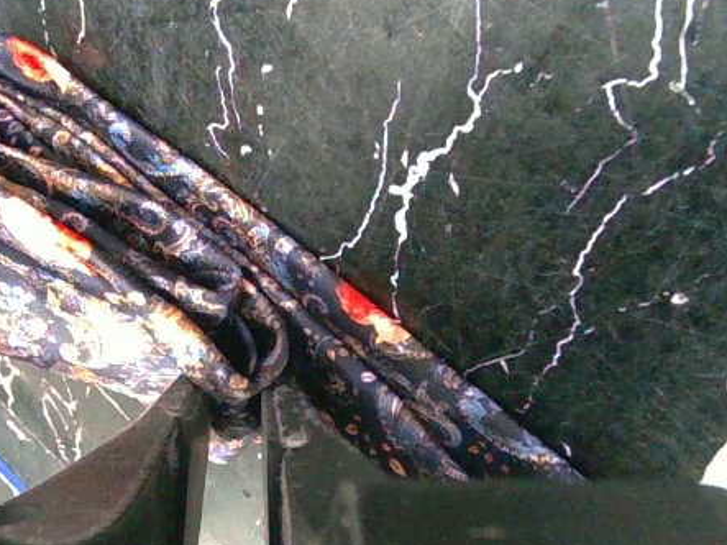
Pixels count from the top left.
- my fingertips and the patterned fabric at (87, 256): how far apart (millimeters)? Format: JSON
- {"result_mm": 41}
